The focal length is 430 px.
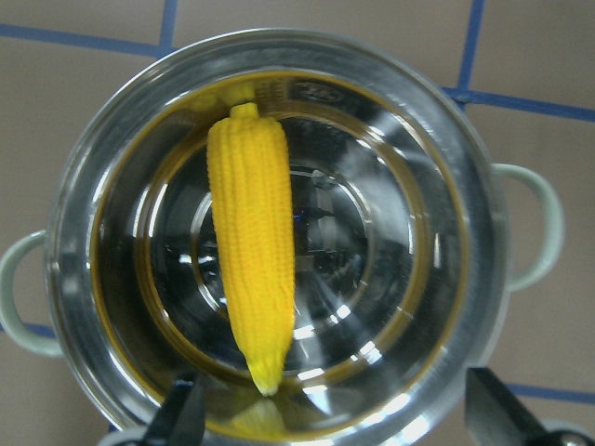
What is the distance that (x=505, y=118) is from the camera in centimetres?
35.4

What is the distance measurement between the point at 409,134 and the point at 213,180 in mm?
118

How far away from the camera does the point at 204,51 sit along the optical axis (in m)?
0.22

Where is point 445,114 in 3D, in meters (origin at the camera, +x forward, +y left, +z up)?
(0.220, -0.075, 0.056)

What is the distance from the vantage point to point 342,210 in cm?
31.9

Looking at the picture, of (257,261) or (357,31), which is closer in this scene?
(257,261)

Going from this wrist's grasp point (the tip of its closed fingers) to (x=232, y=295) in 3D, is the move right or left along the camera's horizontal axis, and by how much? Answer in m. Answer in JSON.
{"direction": "left", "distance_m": 0.053}

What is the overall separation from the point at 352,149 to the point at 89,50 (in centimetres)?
23.0

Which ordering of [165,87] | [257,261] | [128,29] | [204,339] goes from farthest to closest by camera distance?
[128,29] → [204,339] → [257,261] → [165,87]

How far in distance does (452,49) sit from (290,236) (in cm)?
21.4

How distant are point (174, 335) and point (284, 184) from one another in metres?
0.13

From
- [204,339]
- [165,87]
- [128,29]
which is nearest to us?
[165,87]

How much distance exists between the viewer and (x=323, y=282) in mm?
319

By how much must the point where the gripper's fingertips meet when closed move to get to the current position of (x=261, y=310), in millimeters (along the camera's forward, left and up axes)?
(106, 35, 5)

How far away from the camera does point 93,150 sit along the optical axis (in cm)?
21.7

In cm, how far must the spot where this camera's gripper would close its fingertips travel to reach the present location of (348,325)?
15.1

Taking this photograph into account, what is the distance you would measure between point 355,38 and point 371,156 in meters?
0.12

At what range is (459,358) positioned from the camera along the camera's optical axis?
0.23m

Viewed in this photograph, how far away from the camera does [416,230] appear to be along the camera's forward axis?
0.928 ft

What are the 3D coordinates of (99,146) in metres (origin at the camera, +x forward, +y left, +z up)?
(0.218, 0.100, 0.040)

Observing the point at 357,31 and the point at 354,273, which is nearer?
the point at 354,273

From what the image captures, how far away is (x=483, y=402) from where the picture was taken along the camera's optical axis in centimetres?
13.0

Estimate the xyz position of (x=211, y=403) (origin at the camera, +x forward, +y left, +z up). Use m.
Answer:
(0.257, 0.052, -0.107)

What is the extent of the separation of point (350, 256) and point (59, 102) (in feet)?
0.86

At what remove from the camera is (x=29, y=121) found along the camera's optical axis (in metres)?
0.35

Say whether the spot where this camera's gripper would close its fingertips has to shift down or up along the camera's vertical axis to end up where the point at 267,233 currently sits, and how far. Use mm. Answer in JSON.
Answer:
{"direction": "up", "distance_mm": 52}
